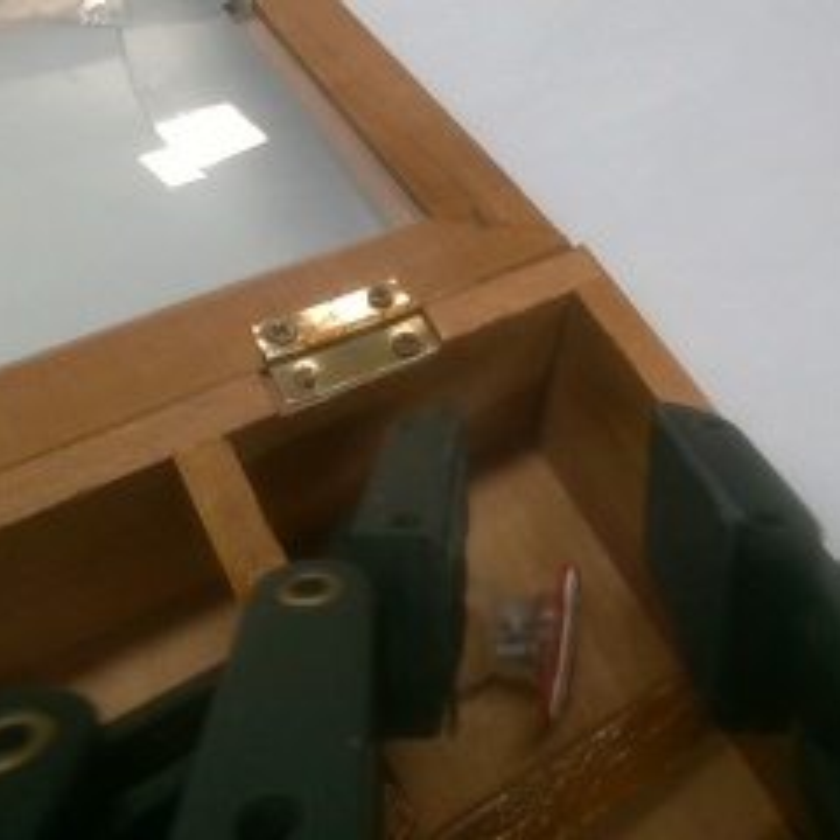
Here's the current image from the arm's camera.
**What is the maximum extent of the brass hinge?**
It comes to about 25 millimeters.

